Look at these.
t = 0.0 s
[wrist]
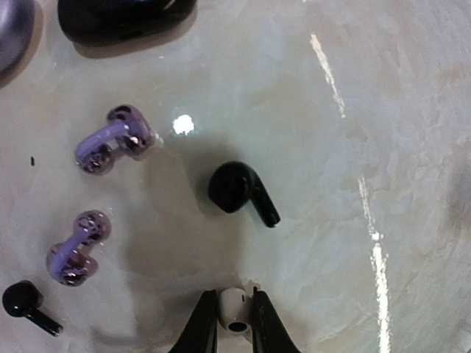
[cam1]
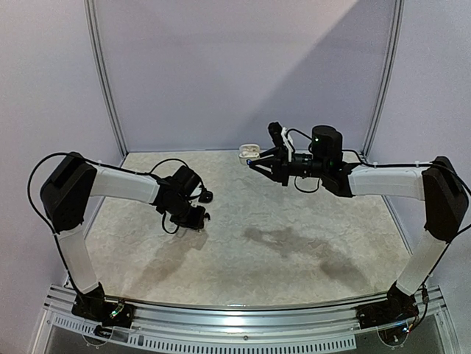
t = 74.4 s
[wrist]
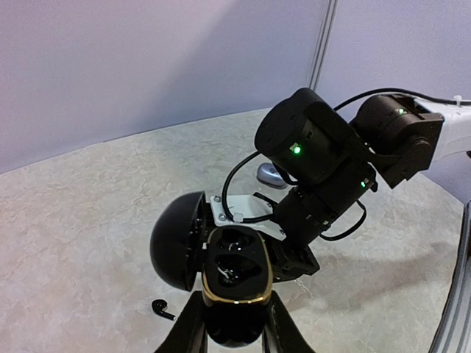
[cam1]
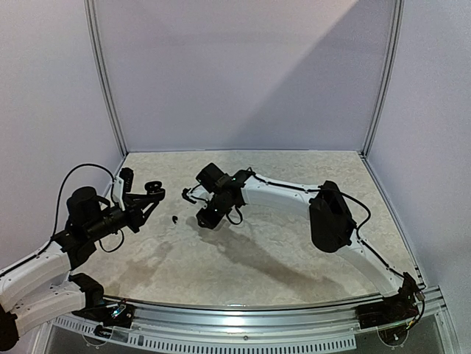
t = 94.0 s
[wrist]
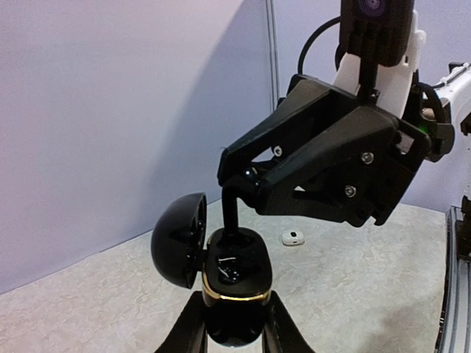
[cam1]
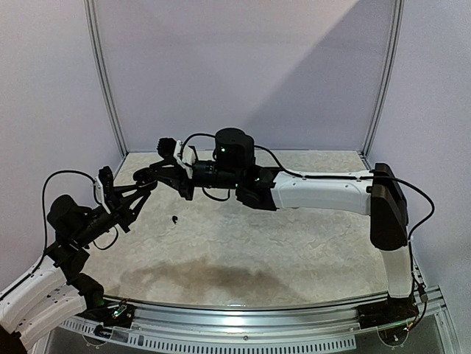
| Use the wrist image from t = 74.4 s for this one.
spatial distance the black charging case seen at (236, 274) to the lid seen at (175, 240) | 0.022 m. |
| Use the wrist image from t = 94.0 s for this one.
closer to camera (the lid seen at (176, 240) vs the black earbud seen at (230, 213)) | The lid. |
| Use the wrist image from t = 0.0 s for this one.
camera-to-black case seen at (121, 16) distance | 0.067 m. |
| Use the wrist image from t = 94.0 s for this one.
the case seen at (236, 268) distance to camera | 0.077 m. |
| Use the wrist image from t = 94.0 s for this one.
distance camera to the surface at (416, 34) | 0.096 m. |
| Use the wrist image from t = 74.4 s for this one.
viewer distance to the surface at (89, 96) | 0.460 m. |
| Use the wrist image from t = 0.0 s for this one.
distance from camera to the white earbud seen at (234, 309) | 0.085 m. |
